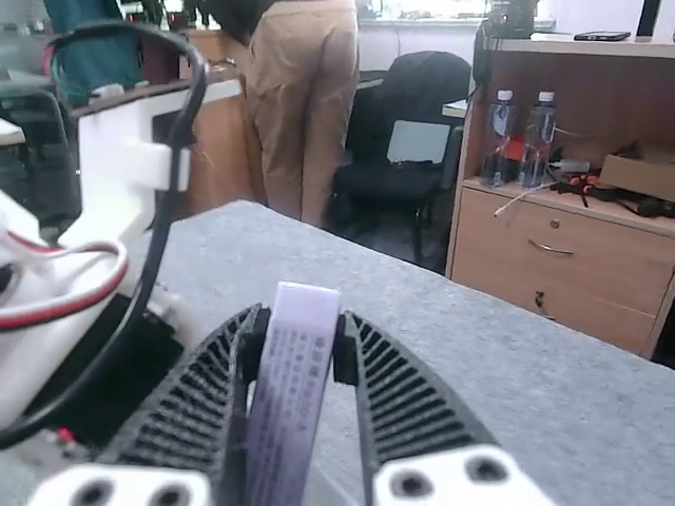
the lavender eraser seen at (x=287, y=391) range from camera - 11.8cm
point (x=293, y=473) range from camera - 11.5cm
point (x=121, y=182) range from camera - 12.7cm
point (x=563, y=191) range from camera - 116.3cm
